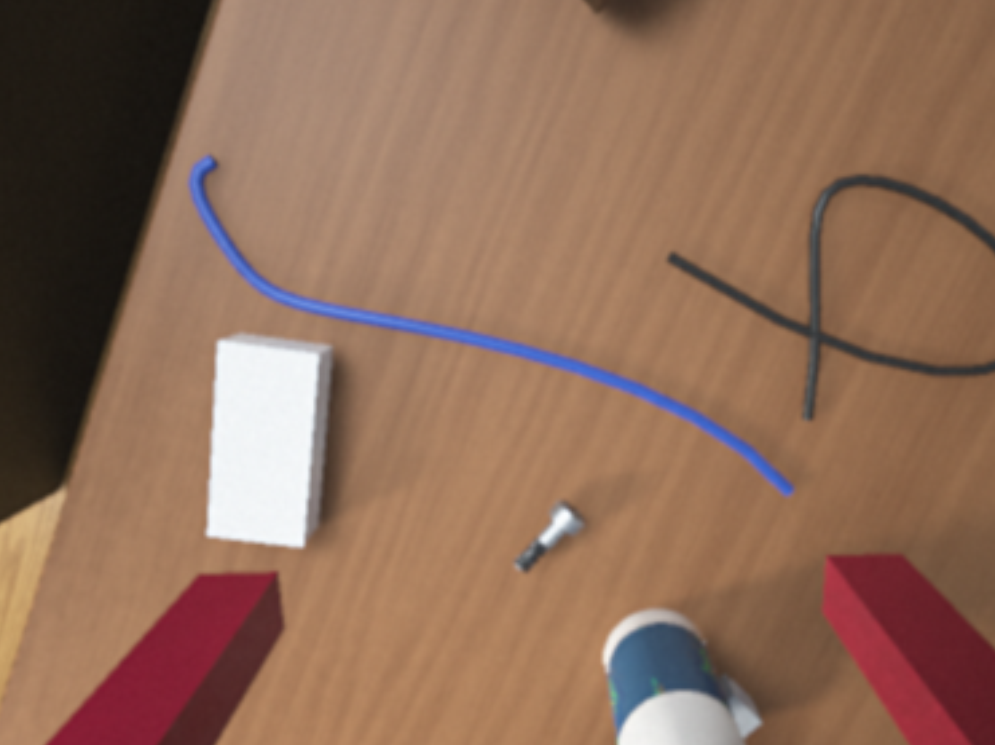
<question>Tell me whether the hand should shift up or down, as the wrist camera sees it, to point at the bottle at [677, 732].
Options: down | up</question>
<answer>down</answer>
<question>In which lateral direction, left or right, does the bottle at [677, 732] sit relative to the gripper?
Options: right | left</question>
<answer>right</answer>
<question>Quick one: fingertip distance to the bolt at [551, 534]?
Options: 15 cm | 7 cm | 3 cm | 30 cm</question>
<answer>30 cm</answer>
<question>Figure out the three-component gripper-frame offset to the point at [695, 71].
Options: left by 7 cm / down by 11 cm / forward by 31 cm | right by 7 cm / up by 11 cm / forward by 31 cm | right by 7 cm / down by 11 cm / forward by 31 cm | left by 7 cm / up by 11 cm / forward by 31 cm</question>
<answer>right by 7 cm / up by 11 cm / forward by 31 cm</answer>
<question>Please say whether the block at [269, 438] lies to the right of the robot's hand.
Options: Yes | No</question>
<answer>No</answer>
<question>What direction, left or right, puts the gripper in line with the point at [390, 440]?
Options: right | left</question>
<answer>left</answer>
<question>Along the approach direction, how far must the gripper still advance to reach the block at [269, 438]?
Options: 56 cm | 27 cm</question>
<answer>27 cm</answer>
<question>After going 10 cm forward, am I still short of the point at [390, 440]?
Options: No | Yes</question>
<answer>Yes</answer>
